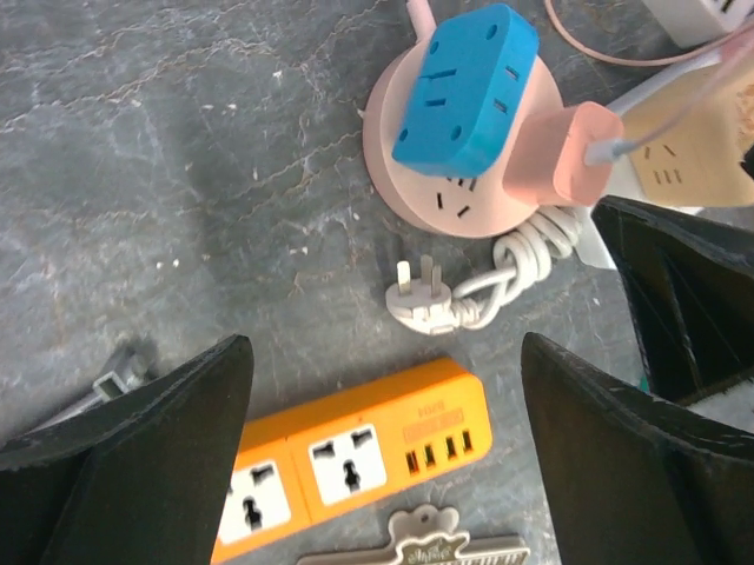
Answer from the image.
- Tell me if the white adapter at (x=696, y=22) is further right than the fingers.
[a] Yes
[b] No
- [a] Yes
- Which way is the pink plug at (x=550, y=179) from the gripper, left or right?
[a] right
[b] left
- [a] right
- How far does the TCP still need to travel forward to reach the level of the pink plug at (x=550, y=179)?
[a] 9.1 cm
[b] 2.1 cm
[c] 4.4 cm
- [a] 9.1 cm
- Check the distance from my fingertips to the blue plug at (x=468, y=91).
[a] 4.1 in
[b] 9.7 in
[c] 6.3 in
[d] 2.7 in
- [a] 4.1 in
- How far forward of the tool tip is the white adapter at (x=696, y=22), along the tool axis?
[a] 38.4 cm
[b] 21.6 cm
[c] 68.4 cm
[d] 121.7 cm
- [b] 21.6 cm
